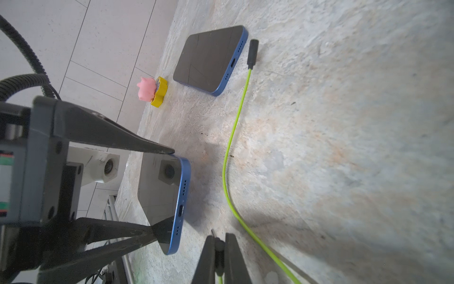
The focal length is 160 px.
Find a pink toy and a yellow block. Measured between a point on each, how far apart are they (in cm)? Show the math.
Pink toy: pixel (147, 85), depth ≈ 30.6 cm
Yellow block: pixel (161, 83), depth ≈ 31.3 cm
Difference across the image ≈ 2.6 cm
Depth difference = 31.3 - 30.6 = 0.7 cm
Total distance = √(difference across the image² + depth difference²) = √(2.6² + 0.7²) = 2.7 cm
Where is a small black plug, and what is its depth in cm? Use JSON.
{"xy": [254, 42], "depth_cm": 12.8}
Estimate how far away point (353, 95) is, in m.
0.084
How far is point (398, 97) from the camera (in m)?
0.071
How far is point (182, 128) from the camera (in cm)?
22.4
